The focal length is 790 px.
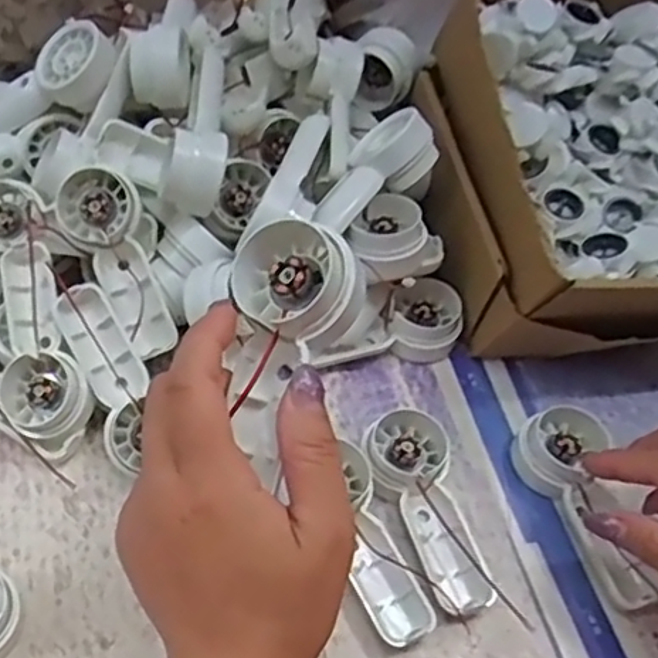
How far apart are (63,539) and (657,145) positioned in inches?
15.66

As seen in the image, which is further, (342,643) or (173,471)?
(342,643)

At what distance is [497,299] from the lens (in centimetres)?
45.9

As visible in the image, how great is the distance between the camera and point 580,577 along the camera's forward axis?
42.0 cm

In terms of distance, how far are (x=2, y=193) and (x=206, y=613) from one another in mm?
309

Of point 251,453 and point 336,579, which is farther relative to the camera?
point 251,453

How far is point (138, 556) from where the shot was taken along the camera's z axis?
0.271m

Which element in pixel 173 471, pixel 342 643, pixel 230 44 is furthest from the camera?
pixel 230 44

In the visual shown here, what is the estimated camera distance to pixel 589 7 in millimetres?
504

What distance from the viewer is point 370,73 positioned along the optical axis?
1.773ft

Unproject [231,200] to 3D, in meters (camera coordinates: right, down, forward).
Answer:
(-0.059, -0.076, 0.471)

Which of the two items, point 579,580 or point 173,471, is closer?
point 173,471

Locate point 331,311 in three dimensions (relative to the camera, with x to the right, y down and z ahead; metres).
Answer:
(0.000, -0.006, 0.292)

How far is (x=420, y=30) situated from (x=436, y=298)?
284 mm

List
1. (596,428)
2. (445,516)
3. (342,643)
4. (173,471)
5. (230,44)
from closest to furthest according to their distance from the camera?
(173,471) < (342,643) < (445,516) < (596,428) < (230,44)

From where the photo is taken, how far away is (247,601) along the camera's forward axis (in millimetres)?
252

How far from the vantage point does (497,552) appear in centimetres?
42.8

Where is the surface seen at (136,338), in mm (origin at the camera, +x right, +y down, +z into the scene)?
(-112, 6, 449)

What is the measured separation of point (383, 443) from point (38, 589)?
198 millimetres

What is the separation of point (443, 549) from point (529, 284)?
0.146 m

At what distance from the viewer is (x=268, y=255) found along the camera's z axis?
0.311m

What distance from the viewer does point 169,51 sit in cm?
45.4

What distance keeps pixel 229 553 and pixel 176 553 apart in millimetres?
19
